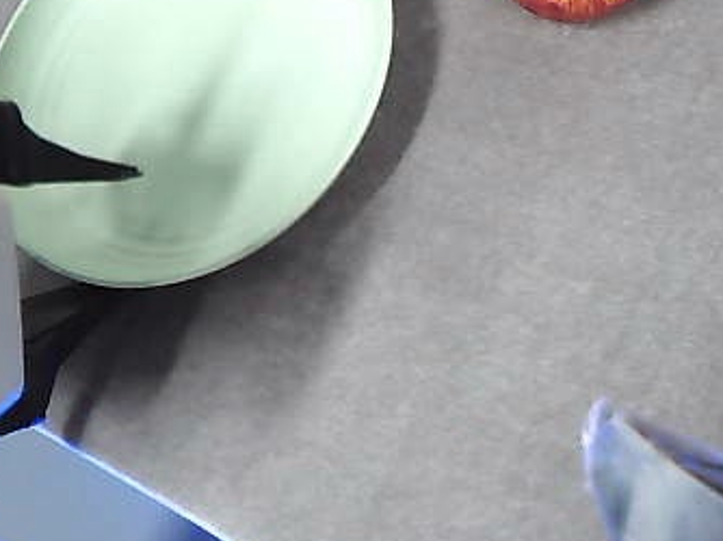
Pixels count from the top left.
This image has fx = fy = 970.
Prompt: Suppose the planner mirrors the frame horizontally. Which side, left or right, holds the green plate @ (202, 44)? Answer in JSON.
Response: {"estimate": "right"}

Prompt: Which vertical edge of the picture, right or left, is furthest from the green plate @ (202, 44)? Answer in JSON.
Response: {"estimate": "right"}

